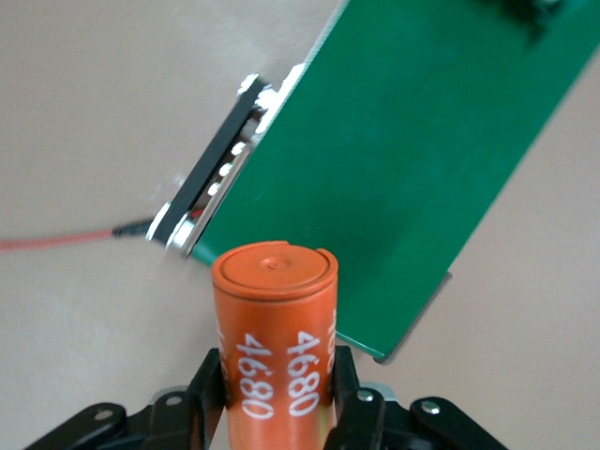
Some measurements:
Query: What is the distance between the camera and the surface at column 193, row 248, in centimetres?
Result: Approx. 22.3 cm.
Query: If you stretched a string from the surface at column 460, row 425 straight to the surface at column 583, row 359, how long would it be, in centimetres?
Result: Approx. 35.7 cm.
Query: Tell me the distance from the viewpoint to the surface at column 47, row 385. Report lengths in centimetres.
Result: Approx. 29.4 cm.
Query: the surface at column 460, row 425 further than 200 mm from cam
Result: No.
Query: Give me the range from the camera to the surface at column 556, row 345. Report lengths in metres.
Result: Approx. 0.350 m.
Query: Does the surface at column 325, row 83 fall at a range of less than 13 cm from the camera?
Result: No.
